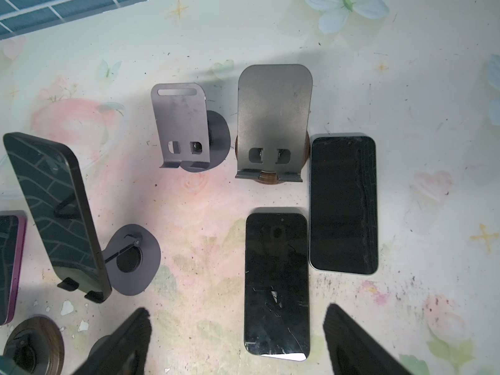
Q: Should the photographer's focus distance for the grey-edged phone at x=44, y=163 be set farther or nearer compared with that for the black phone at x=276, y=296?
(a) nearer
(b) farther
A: (a) nearer
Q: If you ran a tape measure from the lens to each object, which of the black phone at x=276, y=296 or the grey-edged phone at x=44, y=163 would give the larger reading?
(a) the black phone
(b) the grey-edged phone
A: (a) the black phone
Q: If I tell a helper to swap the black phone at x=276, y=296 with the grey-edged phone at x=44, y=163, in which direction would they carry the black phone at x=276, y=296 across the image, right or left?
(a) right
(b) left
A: (b) left
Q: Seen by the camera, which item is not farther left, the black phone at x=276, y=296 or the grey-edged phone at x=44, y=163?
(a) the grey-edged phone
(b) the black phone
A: (b) the black phone
